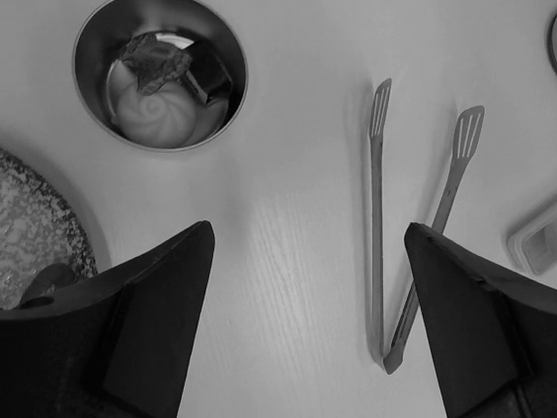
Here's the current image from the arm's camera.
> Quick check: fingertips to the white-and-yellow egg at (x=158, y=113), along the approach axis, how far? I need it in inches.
~5.5 inches.
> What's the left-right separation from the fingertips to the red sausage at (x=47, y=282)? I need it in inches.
Left: 7.3 inches.
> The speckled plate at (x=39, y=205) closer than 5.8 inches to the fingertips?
No.
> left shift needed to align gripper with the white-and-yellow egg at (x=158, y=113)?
Yes.
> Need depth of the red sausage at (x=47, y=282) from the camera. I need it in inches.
~10.3 inches.
